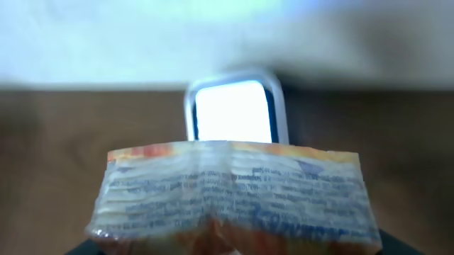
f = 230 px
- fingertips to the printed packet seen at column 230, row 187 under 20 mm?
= no
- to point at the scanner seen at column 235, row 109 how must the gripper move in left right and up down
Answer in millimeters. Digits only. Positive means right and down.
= 8, -5
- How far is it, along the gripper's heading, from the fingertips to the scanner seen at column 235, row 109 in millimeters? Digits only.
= 108
